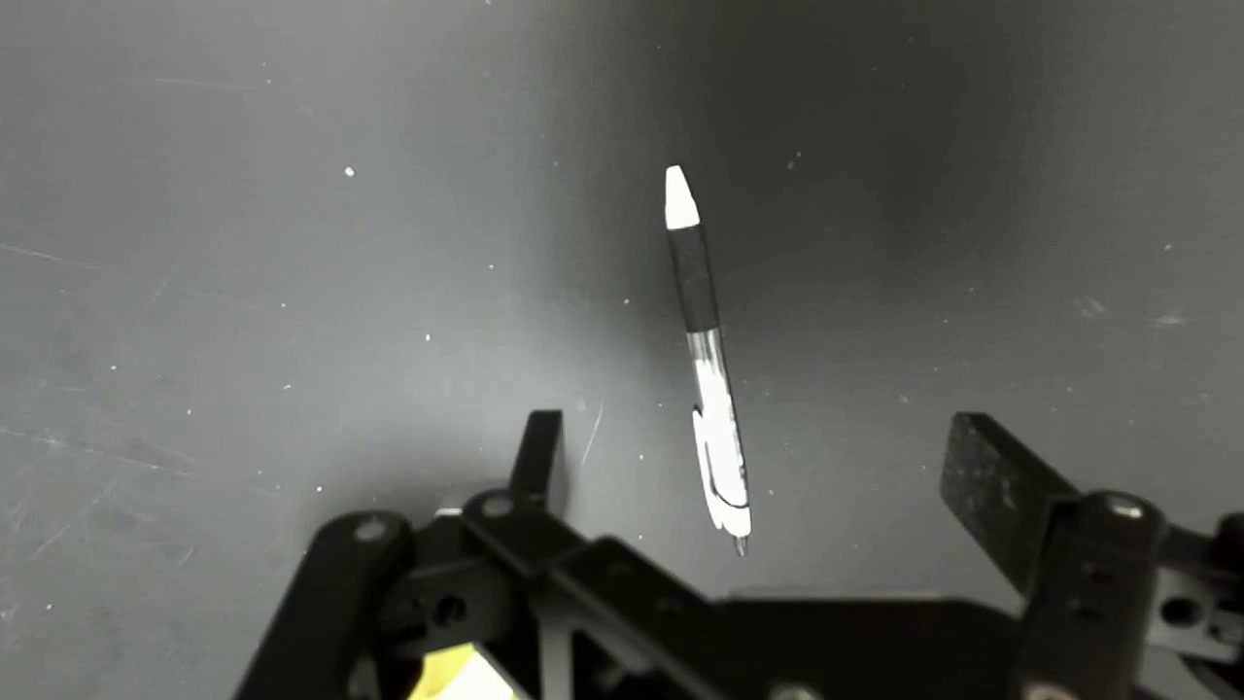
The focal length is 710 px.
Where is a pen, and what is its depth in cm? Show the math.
Location: (719, 445)
Endpoints: (669, 167), (737, 552)
Apparent size = √((737 - 669)² + (552 - 167)²) = 391 px
Physical size ≈ 14.2 cm
Depth = focal length × physical size / apparent size = 710 × 14.2 / 391 = 25.8 cm
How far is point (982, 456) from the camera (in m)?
0.144
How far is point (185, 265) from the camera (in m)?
0.241
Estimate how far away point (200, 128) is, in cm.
23.0
